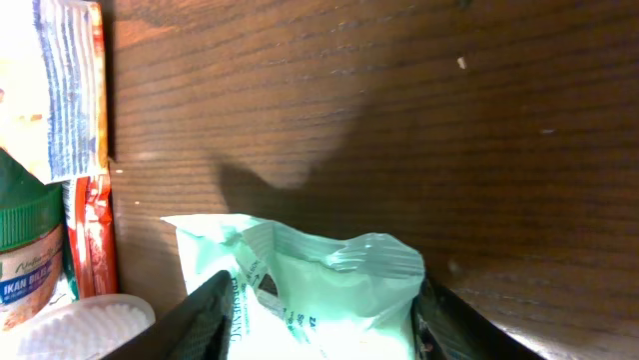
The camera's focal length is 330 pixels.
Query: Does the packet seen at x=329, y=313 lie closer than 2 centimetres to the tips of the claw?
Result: yes
